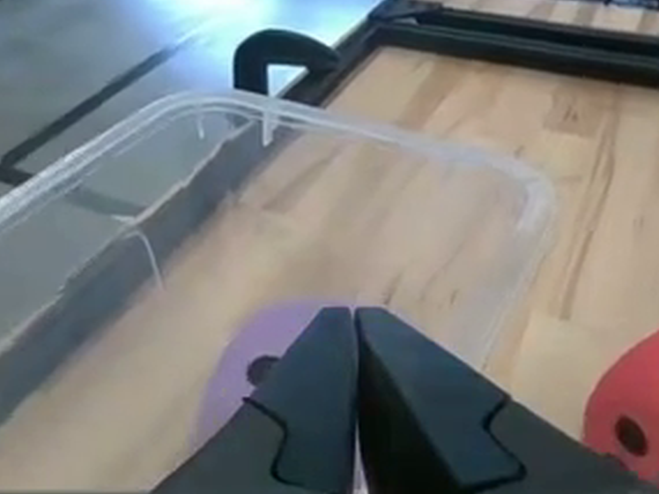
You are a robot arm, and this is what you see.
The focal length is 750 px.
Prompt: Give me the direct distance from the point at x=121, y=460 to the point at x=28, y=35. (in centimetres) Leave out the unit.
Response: 309

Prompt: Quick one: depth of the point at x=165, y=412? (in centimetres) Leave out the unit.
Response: 39

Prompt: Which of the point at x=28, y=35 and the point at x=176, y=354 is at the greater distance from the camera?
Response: point at x=28, y=35

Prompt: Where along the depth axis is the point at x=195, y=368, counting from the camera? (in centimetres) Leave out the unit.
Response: 42

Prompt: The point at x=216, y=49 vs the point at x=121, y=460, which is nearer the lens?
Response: point at x=121, y=460

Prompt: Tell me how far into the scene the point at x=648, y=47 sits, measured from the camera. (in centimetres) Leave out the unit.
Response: 71

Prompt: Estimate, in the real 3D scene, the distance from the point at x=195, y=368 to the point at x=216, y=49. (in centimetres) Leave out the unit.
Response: 265

